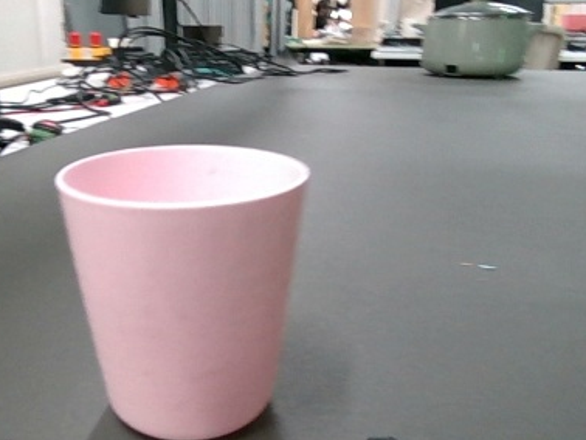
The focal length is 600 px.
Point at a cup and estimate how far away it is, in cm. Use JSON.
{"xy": [180, 288], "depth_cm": 16.2}
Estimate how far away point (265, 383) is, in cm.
19.6
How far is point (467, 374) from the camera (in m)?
0.23
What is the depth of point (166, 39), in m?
1.42
